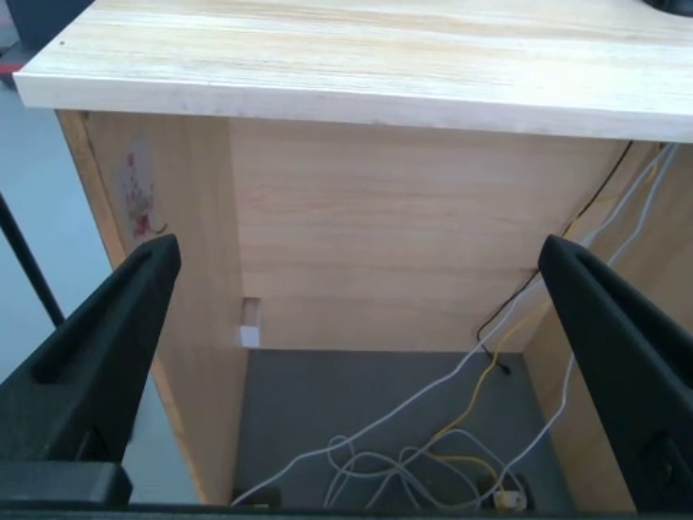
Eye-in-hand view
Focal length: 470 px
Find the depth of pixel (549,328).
Roughly 1152 mm.
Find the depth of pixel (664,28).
Roughly 362 mm.
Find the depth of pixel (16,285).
Roughly 1386 mm.
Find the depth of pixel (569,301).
Roughly 123 mm.
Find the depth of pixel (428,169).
Roughly 864 mm.
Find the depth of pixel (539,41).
Roughly 325 mm.
